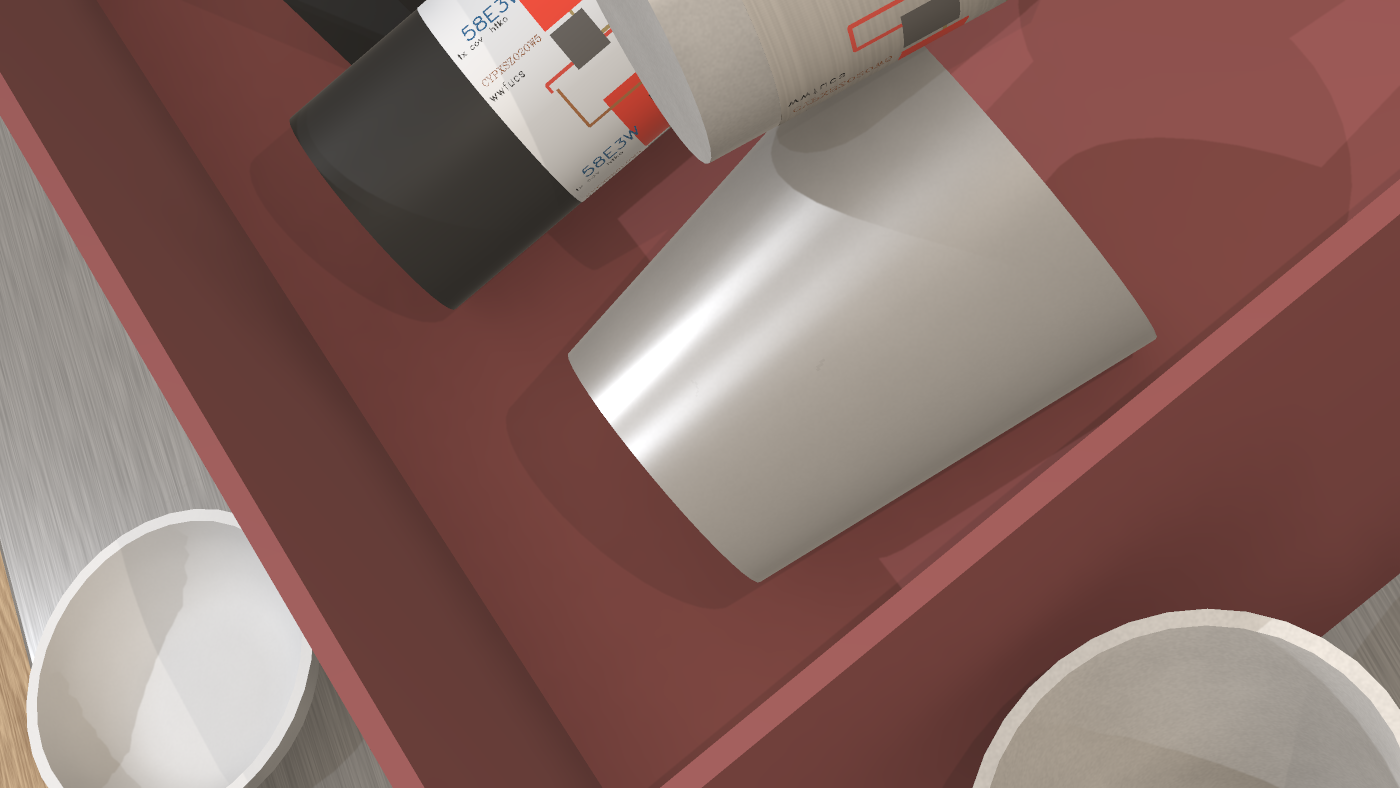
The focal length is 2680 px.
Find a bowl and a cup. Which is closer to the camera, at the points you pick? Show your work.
Bowl: at (169, 664), depth ≈ 64.9 cm
Cup: at (852, 318), depth ≈ 51.9 cm
Depths: 51.9 < 64.9
Answer: cup
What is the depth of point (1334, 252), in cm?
43.7
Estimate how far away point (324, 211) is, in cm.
68.8
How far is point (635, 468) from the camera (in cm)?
61.7
